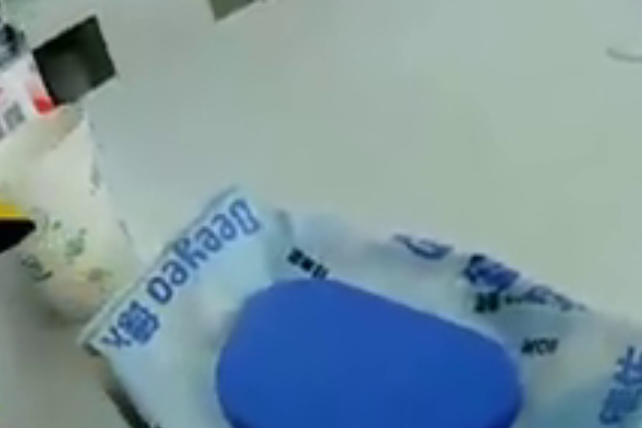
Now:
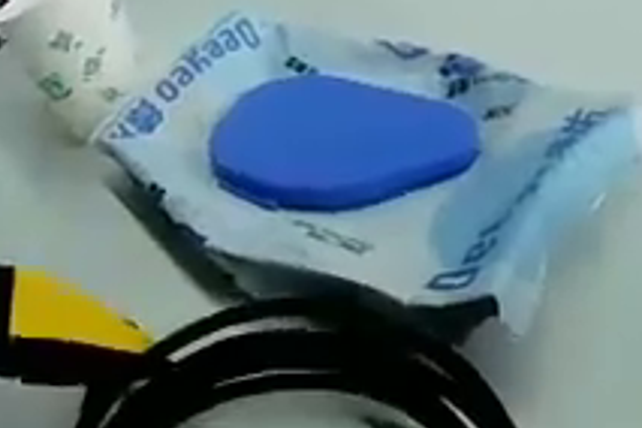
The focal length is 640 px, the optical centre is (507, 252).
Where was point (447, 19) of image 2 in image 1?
[464, 194]
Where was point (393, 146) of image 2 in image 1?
[427, 399]
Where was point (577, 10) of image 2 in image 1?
[605, 184]
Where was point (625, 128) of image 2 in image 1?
out of view
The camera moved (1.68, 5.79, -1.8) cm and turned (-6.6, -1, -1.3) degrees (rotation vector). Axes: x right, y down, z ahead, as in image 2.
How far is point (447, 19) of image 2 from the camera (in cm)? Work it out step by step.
Match in image 1: (464, 194)
Lens distortion: too large to triangulate
Depth ≈ 31.4 cm
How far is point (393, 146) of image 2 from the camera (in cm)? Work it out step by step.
Match in image 1: (427, 399)
Lens distortion: small
Corrected for the turn = (427, 399) rotated by (6.6, 1, 1.3) degrees = (437, 321)
Parallax in y = 321 - 146 = 175 px
Pixels from centre = 321 - 252 = 69 px
Depth = (focal length * move down - pixels from centre * move ahead) / parallax = (640 * 5.79 - 69 * (-1.8)) / 175 = (3705.6 - (-124.2)) / 175 = 3829.8 / 175 = 21.9 cm
